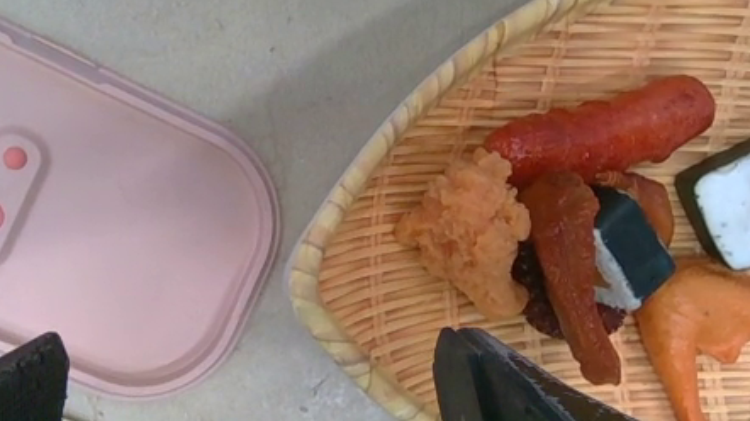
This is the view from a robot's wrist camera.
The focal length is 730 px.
**Question:** Which way should the wicker tray at [684, 11] be pushed to move it toward the middle of the photo, right or left?
**Answer:** left

**Question:** Cutting the print down the middle and keeping only the left piece, would you still have most of the wicker tray at [684, 11]?
**Answer:** no

